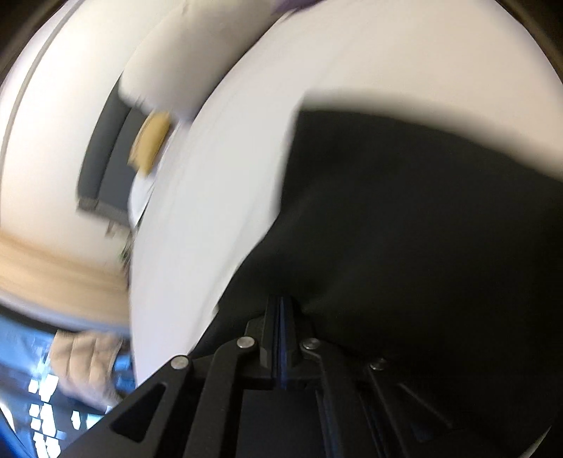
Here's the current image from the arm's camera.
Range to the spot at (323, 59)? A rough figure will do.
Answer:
Around 18 cm.
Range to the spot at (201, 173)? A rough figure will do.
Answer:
Around 36 cm.
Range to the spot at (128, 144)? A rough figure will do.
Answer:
Around 127 cm.
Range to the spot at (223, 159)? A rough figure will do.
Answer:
Around 29 cm.
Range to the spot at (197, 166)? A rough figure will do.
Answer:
Around 40 cm.
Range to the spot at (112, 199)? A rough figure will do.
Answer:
Around 137 cm.
